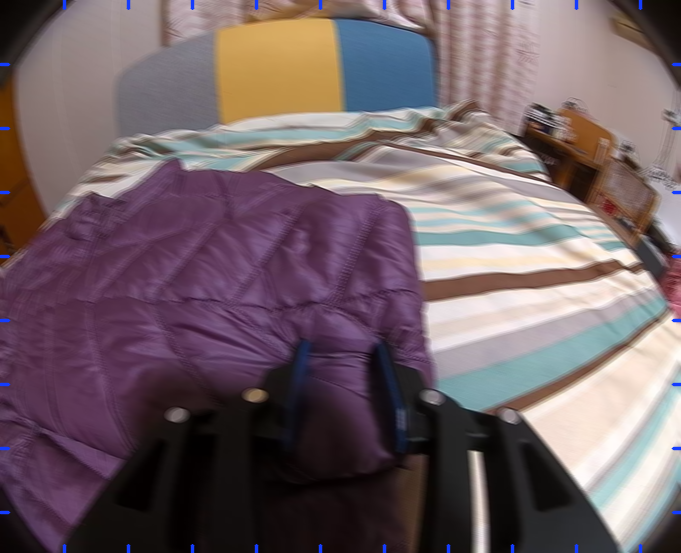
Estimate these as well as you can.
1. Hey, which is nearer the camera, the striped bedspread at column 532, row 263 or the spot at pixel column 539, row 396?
the spot at pixel column 539, row 396
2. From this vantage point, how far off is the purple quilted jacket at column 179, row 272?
0.135 metres
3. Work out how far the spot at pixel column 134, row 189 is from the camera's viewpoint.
0.210 metres
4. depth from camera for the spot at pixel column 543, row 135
0.895 metres
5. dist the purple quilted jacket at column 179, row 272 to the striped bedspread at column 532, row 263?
0.268 metres
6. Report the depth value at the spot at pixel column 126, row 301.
0.117 metres
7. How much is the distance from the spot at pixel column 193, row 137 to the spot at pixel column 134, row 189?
0.527 metres
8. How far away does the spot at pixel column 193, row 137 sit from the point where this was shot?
0.582 metres
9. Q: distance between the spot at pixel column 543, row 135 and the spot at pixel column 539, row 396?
1.495 metres
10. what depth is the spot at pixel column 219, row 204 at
0.190 metres
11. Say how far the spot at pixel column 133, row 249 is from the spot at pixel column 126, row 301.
0.060 metres
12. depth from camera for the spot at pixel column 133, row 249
0.153 metres
